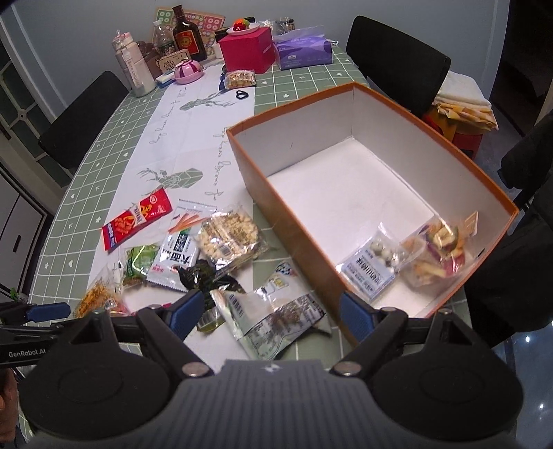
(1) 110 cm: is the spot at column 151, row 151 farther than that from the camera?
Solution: no
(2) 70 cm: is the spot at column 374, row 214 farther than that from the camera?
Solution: no
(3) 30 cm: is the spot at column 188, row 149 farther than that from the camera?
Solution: yes
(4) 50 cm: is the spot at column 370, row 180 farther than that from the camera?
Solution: no
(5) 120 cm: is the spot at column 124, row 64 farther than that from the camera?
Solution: no
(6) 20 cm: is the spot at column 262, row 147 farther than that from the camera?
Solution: yes
